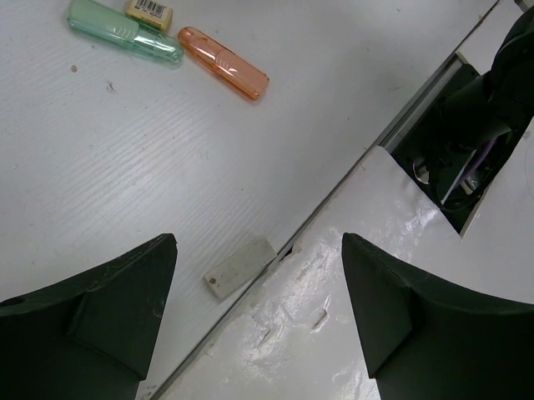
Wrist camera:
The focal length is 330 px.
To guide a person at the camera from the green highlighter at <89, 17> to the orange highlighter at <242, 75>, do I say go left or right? right
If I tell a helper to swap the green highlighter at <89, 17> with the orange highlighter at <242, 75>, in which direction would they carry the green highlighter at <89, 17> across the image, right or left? right
